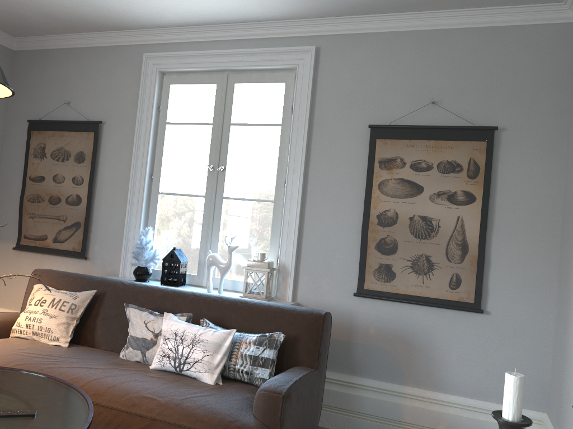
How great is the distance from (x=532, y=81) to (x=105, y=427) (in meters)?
3.01

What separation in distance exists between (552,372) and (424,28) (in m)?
2.24

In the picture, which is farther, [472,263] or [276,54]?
[276,54]

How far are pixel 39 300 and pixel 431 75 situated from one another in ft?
9.50

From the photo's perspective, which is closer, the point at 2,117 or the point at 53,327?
the point at 53,327

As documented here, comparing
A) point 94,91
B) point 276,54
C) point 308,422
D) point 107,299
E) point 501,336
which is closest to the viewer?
point 308,422

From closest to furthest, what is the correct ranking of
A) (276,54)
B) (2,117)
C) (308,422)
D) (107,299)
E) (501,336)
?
(308,422) < (501,336) < (107,299) < (276,54) < (2,117)

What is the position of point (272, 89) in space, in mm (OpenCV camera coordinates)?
(-105, -893, 3638)

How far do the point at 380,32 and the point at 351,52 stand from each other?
231mm

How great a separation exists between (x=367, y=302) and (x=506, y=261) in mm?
885

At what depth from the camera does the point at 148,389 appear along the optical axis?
2373 mm

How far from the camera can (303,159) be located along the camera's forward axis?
3426 mm

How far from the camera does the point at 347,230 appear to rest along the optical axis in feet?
10.9

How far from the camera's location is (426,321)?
3.11 m

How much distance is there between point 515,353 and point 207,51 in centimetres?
295

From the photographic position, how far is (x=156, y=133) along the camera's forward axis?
3972mm

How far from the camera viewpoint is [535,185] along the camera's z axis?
2.96 meters

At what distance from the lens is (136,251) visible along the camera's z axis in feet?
12.2

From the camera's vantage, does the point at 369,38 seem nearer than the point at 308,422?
No

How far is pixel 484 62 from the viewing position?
10.2 feet

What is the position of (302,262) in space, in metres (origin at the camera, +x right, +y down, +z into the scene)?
(0.11, 0.36, 3.42)

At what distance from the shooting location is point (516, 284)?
2.95 m

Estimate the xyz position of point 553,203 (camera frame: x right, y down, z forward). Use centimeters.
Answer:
(157, -5, 292)
